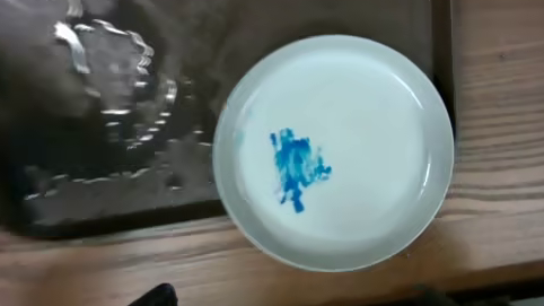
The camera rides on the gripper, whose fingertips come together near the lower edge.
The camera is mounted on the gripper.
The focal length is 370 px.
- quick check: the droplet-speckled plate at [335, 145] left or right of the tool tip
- Right
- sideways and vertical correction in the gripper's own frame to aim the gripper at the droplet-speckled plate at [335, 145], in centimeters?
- Right: 3 centimeters; down: 4 centimeters
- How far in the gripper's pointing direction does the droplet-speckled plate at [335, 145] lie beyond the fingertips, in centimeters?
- 21 centimeters
